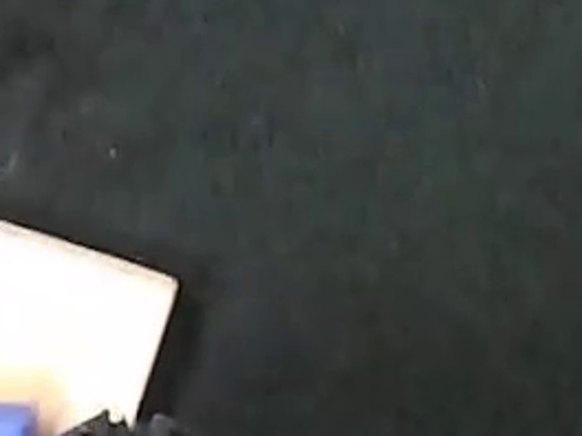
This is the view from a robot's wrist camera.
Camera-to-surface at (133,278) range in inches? ~5.0 in.
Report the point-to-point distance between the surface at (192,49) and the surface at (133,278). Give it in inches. ~1.2 in.
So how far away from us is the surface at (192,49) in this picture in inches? ~5.0 in.
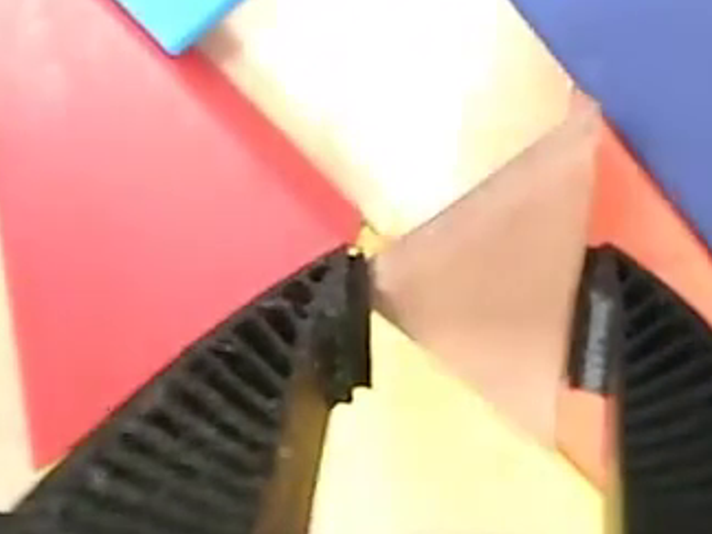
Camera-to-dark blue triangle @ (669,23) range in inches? ~4.5 in.
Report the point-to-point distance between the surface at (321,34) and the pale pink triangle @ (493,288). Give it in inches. ~1.5 in.
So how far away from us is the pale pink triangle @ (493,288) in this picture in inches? ~4.6 in.
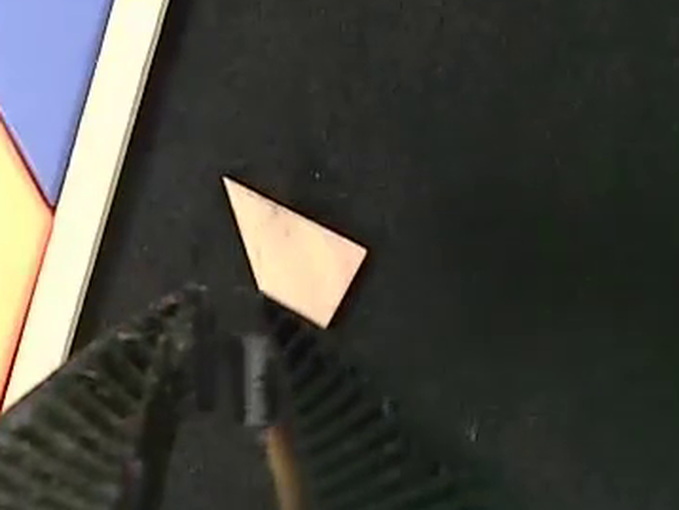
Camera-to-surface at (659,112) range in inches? ~7.8 in.
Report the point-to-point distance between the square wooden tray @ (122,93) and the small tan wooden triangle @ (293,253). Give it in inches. ~2.0 in.
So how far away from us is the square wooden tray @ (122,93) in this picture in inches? ~6.9 in.
